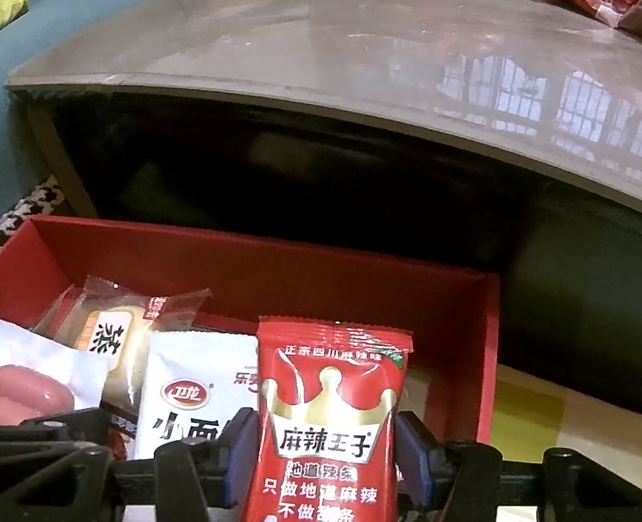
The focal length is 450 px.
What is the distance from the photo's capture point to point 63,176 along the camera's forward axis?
0.30 meters

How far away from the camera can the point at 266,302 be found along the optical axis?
0.801 feet

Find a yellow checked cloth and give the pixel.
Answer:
[623,470]

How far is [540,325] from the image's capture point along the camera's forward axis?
0.20 metres

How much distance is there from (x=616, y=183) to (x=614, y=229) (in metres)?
0.02

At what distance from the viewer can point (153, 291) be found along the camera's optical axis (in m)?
0.27

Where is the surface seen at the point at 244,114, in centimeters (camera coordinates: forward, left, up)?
(17.4, 3.0, 5.9)

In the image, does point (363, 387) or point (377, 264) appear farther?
point (377, 264)

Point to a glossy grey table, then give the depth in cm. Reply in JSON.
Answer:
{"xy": [380, 73], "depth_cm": 16.7}

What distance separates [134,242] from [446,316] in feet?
0.56

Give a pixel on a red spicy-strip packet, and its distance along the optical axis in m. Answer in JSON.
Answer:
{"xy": [328, 427], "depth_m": 0.135}

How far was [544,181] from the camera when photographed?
13.3 cm

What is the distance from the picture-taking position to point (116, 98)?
0.20 metres

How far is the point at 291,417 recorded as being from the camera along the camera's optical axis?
0.14 m

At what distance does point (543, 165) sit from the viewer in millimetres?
124

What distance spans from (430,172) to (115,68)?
0.533 feet

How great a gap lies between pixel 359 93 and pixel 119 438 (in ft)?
0.59

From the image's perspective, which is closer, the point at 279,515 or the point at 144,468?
the point at 144,468

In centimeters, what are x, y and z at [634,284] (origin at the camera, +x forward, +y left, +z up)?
(14.5, -12.0, -0.5)

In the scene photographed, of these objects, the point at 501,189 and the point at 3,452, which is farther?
the point at 501,189
